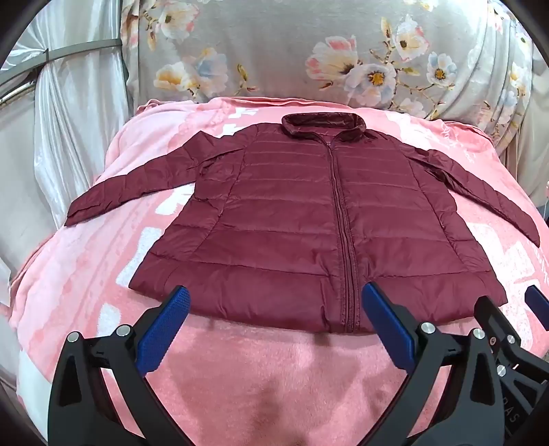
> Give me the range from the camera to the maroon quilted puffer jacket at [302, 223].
Looking through the camera, the maroon quilted puffer jacket at [302, 223] is about 27.2 centimetres away.
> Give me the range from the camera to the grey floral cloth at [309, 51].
Looking through the camera, the grey floral cloth at [309, 51] is about 50.5 centimetres away.
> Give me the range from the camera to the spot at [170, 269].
Looking through the camera, the spot at [170, 269] is about 22.0 centimetres away.
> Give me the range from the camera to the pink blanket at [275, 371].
Looking through the camera, the pink blanket at [275, 371] is about 16.5 centimetres away.
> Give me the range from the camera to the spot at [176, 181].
Looking through the camera, the spot at [176, 181] is about 39.9 centimetres away.
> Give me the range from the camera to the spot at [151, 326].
Looking through the camera, the spot at [151, 326] is about 7.0 centimetres away.
